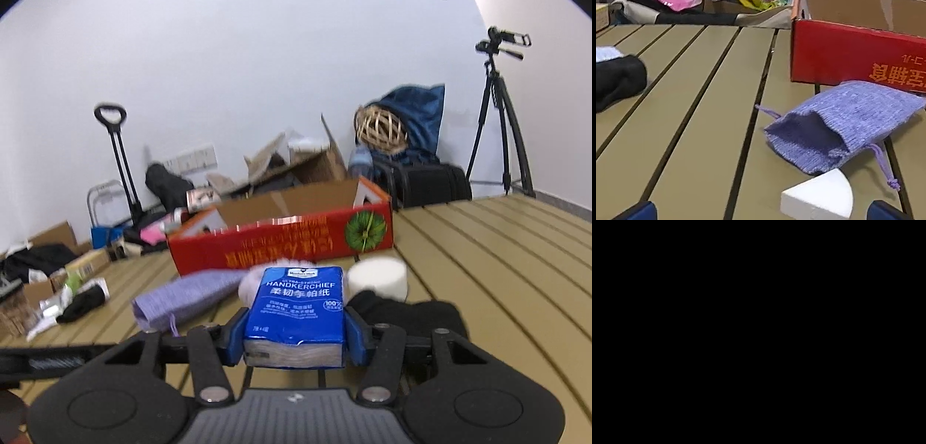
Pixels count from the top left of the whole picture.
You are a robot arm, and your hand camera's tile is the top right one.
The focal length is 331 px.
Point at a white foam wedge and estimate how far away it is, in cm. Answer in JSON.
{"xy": [818, 202], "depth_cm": 18.7}
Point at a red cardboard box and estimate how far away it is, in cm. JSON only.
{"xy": [911, 57], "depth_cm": 31.9}
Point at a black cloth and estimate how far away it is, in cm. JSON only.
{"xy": [600, 87], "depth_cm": 30.4}
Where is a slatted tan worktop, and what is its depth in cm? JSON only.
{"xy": [695, 109], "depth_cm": 32.1}
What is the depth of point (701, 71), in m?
0.381
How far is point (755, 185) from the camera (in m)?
0.227
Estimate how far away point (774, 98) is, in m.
0.331
